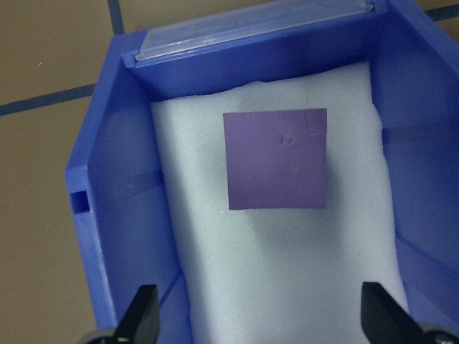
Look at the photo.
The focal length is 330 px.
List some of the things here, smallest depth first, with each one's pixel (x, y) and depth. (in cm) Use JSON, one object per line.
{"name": "blue plastic bin", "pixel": [116, 190], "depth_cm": 18.5}
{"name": "purple square block", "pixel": [275, 159], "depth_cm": 19.2}
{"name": "white foam sheet", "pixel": [252, 276], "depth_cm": 25.8}

